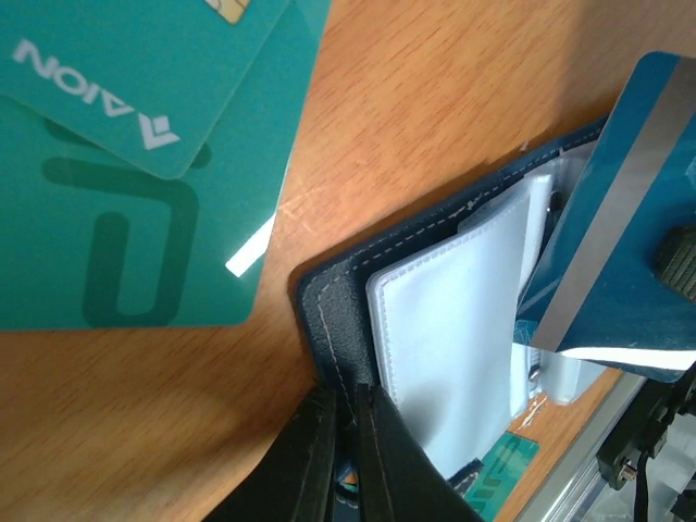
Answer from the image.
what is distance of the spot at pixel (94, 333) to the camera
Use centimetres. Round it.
The camera is 6 centimetres from the spot at pixel (94, 333).
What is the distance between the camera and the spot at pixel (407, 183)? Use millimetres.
Around 89 millimetres.
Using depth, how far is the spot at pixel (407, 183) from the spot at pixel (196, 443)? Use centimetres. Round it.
I'd say 7 centimetres.
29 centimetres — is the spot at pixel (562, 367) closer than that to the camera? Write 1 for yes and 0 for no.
1
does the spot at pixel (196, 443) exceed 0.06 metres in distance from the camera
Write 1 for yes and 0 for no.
1
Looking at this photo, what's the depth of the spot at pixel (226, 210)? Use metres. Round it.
Somewhere near 0.07 metres.
